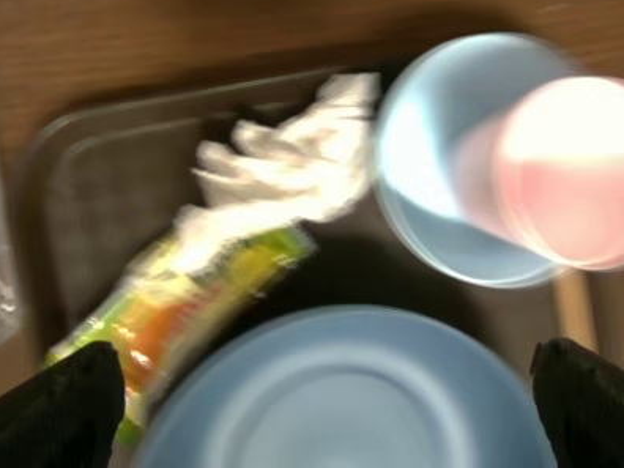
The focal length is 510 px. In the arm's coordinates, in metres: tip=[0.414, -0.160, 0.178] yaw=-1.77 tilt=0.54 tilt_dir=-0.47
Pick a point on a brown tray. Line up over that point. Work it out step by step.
Brown tray: at (106, 186)
Where the gripper would land: (269, 272)
Offset right in the picture ~ -0.084 m
Offset up in the picture ~ 0.042 m
Picture right, in the arm's axes = (cos(yaw), sin(yaw)) = (cos(-1.77), sin(-1.77)) = (-0.198, -0.980)
Picture up, in the arm's axes = (-sin(yaw), cos(yaw)) = (0.980, -0.198)
Move = offset right * picture right + offset up * picture up = -0.084 * (-0.198, -0.980) + 0.042 * (0.980, -0.198) = (0.058, 0.074) m
New position = tip + move = (0.414, -0.160) + (0.058, 0.074) = (0.472, -0.086) m
Distance to move = sqrt(0.058**2 + 0.074**2) = 0.094 m
Lined up already (within 0.02 m)? 0.094 >= 0.02, so no
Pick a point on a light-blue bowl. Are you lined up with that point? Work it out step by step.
Light-blue bowl: at (470, 79)
Where the gripper would land: (269, 272)
Offset right in the picture ~ 0.101 m
Offset up in the picture ~ 0.100 m
Picture right, in the arm's axes = (cos(yaw), sin(yaw)) = (cos(-1.77), sin(-1.77)) = (-0.198, -0.980)
Picture up, in the arm's axes = (-sin(yaw), cos(yaw)) = (0.980, -0.198)
Move = offset right * picture right + offset up * picture up = 0.101 * (-0.198, -0.980) + 0.100 * (0.980, -0.198) = (0.078, -0.119) m
New position = tip + move = (0.414, -0.160) + (0.078, -0.119) = (0.492, -0.279) m
Distance to move = sqrt(0.078**2 + (-0.119)**2) = 0.142 m
Lined up (within 0.02 m)? 0.142 >= 0.02, so no
